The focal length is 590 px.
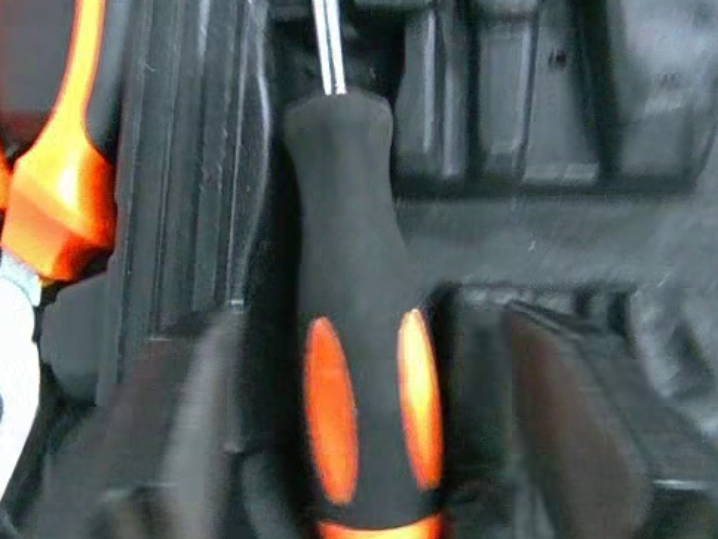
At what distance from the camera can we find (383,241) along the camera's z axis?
10.0cm

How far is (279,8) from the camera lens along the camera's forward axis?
0.112 meters

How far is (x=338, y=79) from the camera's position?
11.0 centimetres

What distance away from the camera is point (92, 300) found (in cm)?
10.5

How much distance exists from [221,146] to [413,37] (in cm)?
4.1

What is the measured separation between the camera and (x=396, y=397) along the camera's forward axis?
0.094 m

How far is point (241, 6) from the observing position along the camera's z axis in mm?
110

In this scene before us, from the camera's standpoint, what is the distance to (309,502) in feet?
0.290

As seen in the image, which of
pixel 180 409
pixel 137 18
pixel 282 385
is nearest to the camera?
pixel 180 409

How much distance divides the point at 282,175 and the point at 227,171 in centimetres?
1.0

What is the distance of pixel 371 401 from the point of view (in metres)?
0.093

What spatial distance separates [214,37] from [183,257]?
42mm

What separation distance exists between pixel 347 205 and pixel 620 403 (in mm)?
53

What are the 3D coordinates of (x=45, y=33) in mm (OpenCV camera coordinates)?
(-64, -48, 116)

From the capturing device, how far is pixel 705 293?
111mm

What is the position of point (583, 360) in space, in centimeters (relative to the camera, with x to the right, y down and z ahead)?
(2.8, 1.1, 7.5)

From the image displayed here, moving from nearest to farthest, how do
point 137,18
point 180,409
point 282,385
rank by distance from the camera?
1. point 180,409
2. point 282,385
3. point 137,18

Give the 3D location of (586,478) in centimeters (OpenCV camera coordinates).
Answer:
(2.6, 2.4, 6.8)

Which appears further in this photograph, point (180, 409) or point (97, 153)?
point (97, 153)

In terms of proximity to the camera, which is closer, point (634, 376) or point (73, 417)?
point (634, 376)

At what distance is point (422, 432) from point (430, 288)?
3.0cm

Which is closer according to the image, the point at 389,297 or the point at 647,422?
the point at 647,422

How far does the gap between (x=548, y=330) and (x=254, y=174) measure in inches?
2.23
